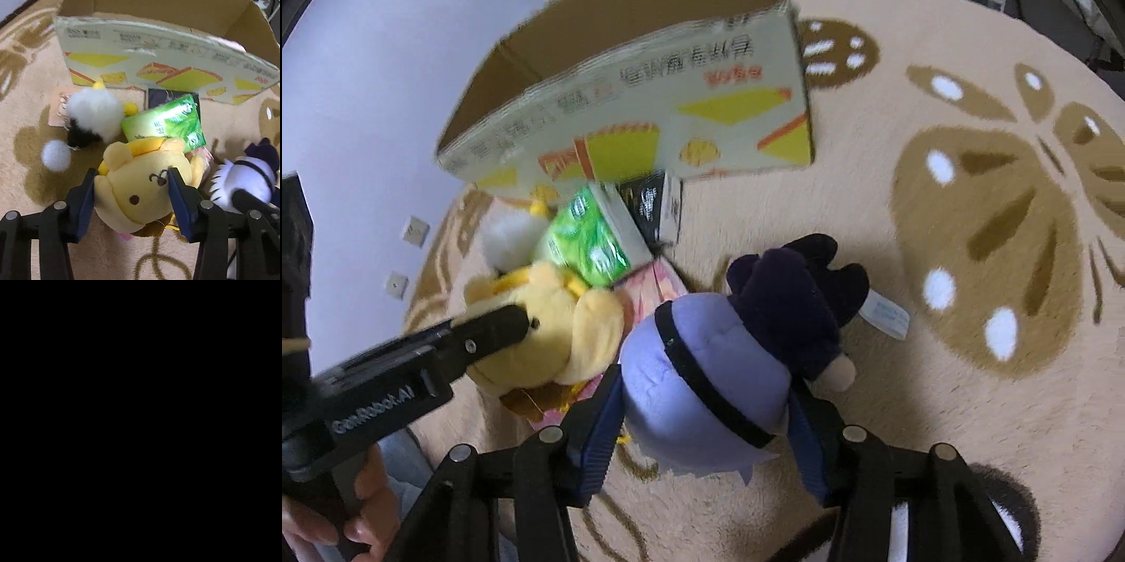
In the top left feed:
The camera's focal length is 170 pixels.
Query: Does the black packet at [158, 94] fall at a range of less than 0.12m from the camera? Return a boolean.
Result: false
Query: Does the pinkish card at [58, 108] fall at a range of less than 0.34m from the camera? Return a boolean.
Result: true
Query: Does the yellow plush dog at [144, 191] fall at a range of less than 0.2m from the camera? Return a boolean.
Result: true
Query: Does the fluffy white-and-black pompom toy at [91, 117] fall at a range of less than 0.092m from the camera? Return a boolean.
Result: false
